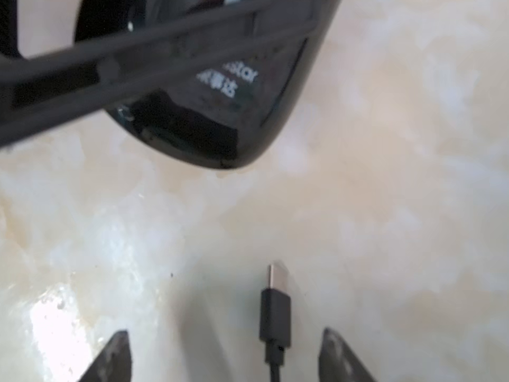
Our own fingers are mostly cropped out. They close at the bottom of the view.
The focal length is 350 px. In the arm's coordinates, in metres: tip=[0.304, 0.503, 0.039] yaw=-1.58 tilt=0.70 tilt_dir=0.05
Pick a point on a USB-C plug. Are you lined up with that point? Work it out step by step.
USB-C plug: pixel (276, 317)
Spot straight below the gripper: (229, 337)
Gap right in the picture ≈ 0.015 m
Gap up in the picture ≈ 0.007 m
Picture right, in the arm's axes = (cos(yaw), sin(yaw)) = (cos(-1.58), sin(-1.58)) = (-0.009, -1.000)
Picture up, in the arm's axes = (-sin(yaw), cos(yaw)) = (1.000, -0.009)
Move = gap right * picture right + gap up * picture up = 0.015 * (-0.009, -1.000) + 0.007 * (1.000, -0.009) = (0.007, -0.015) m
Target = tip + move = (0.304, 0.503) + (0.007, -0.015) = (0.311, 0.488) m
Distance to move = sqrt(0.007^2 + (-0.015)^2) = 0.017 m
Lined up (within 0.02 m)? 0.017 < 0.02, so yes
